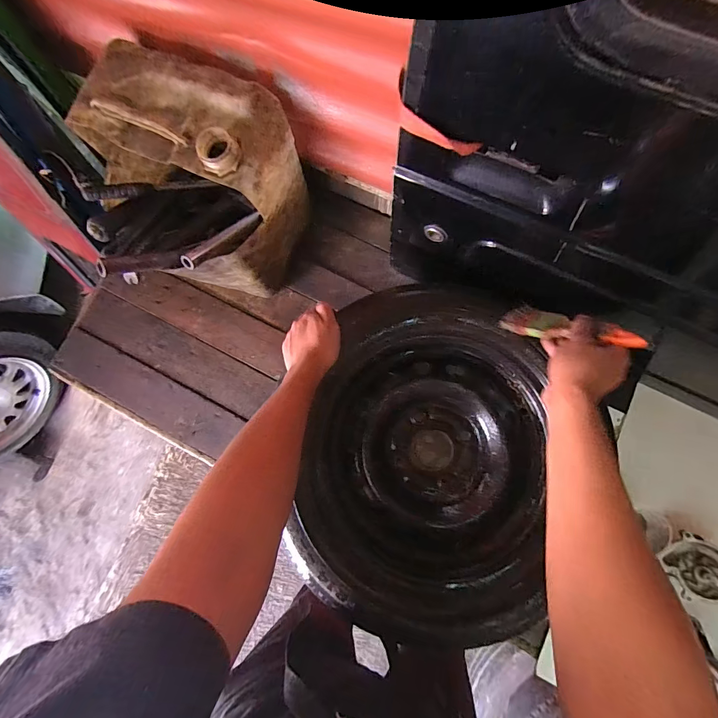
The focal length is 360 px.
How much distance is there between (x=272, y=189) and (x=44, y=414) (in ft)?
4.908

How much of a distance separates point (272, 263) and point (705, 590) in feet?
3.050

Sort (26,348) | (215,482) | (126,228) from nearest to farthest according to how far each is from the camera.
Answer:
1. (215,482)
2. (126,228)
3. (26,348)

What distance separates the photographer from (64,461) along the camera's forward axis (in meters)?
1.458

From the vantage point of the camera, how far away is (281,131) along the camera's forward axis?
1.778 feet

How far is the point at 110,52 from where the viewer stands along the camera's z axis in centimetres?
51.0

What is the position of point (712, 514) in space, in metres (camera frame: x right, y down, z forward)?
(0.683, 0.301, 0.702)

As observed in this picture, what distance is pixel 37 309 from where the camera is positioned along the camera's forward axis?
124.0 cm

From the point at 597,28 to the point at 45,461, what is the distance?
6.398ft

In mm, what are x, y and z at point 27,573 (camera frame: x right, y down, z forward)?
(-1266, 819, 1385)

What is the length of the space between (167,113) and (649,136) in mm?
639

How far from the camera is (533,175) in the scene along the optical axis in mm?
382

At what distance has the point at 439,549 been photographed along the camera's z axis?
0.559m

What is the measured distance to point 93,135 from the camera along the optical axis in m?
0.557

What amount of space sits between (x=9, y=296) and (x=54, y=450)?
652 millimetres

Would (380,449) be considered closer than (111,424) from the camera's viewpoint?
Yes

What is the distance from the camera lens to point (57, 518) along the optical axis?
1.417 metres

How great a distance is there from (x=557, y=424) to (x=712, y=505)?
1.968 feet

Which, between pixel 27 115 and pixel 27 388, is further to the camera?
pixel 27 388

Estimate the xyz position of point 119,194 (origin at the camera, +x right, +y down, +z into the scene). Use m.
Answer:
(-0.382, -0.263, 0.579)

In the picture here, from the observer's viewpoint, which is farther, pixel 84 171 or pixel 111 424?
pixel 111 424

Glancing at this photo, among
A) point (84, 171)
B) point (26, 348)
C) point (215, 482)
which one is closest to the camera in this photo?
point (215, 482)

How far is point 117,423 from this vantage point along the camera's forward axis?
1.463 metres
